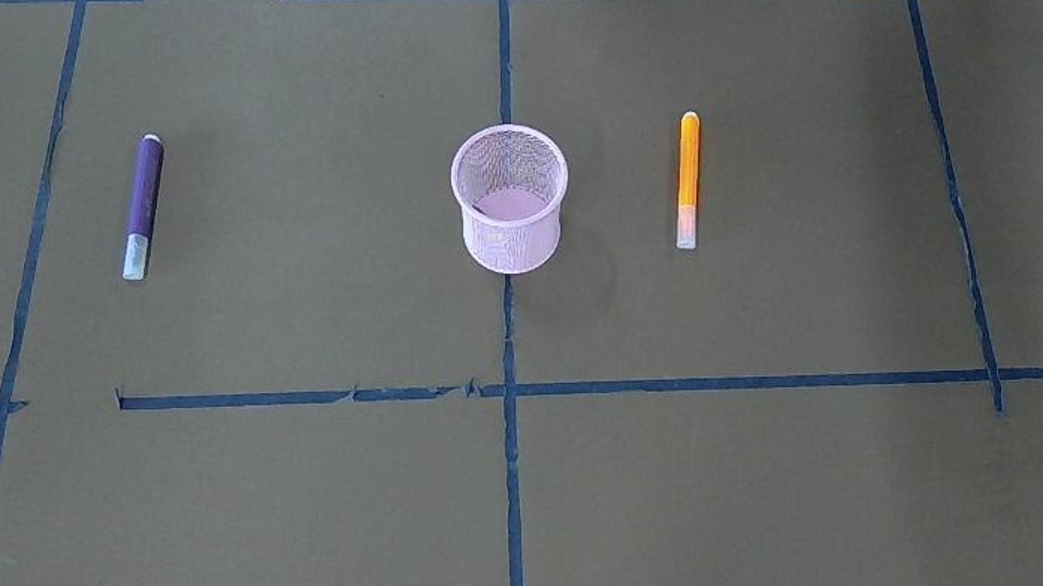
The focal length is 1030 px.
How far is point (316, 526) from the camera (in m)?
0.783
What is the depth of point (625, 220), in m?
0.900
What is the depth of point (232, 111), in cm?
92.8
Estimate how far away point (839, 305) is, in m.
0.879
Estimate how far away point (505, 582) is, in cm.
77.4
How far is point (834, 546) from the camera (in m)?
0.793
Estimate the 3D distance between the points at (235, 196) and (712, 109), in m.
0.433
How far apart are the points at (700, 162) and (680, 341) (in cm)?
17.3
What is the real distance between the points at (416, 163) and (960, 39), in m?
0.537
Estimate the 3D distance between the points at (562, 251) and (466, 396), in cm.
15.1
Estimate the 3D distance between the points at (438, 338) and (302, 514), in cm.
17.3
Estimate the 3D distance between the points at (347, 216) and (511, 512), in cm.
29.1
